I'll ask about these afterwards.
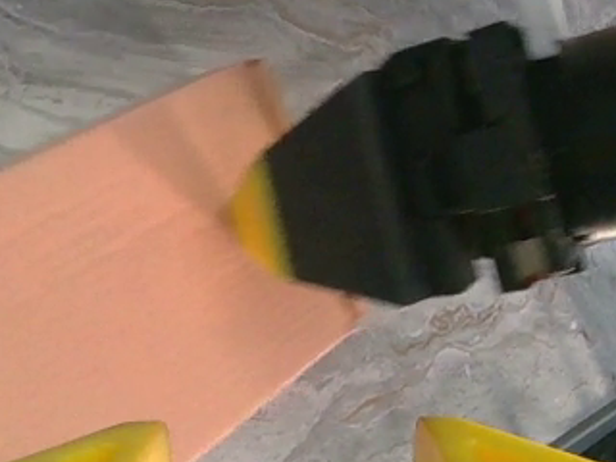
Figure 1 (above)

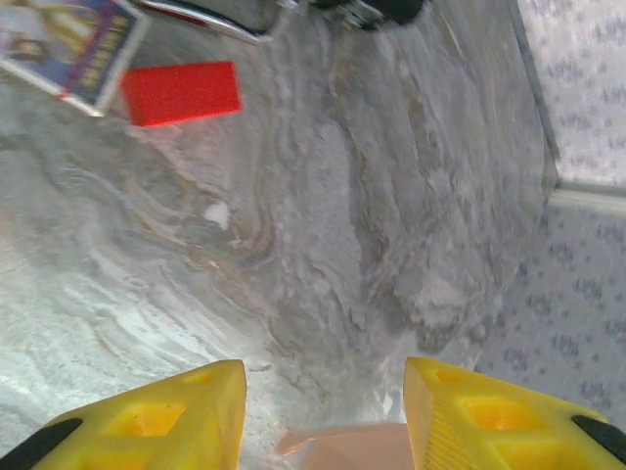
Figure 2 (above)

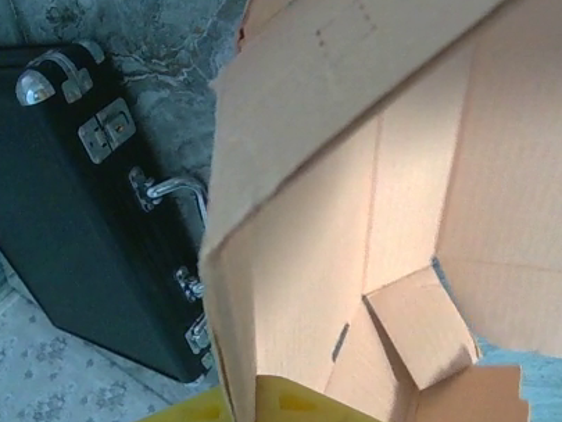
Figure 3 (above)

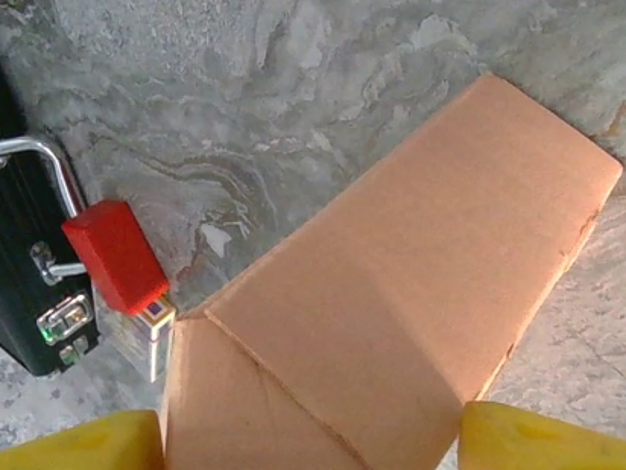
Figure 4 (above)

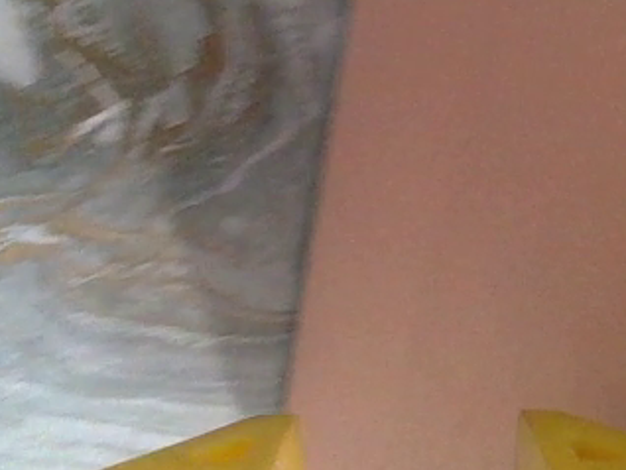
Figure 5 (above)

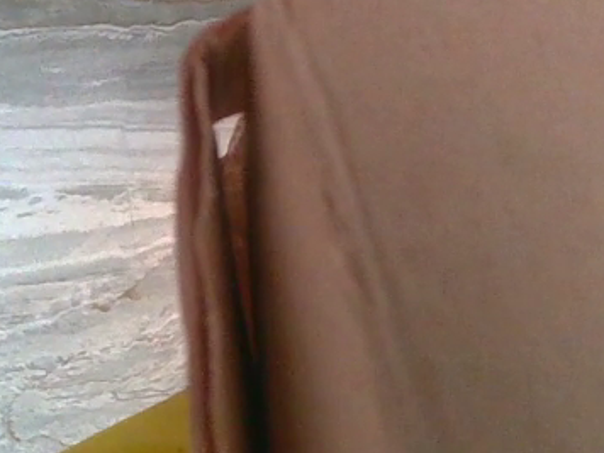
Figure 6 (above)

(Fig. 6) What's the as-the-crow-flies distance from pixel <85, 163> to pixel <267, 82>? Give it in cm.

4.2 centimeters

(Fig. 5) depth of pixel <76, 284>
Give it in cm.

14.7 centimeters

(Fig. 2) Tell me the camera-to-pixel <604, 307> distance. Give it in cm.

67.7 centimeters

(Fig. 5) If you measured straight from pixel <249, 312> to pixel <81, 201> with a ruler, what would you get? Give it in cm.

4.8 centimeters

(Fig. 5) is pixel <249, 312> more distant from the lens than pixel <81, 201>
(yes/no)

yes

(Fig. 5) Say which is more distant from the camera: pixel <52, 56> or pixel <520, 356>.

pixel <52, 56>

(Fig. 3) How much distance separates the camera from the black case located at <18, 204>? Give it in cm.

39.9 centimeters

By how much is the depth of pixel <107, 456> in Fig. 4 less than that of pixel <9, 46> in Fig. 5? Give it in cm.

4.8 centimeters

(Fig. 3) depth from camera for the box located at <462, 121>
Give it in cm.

19.0 centimeters

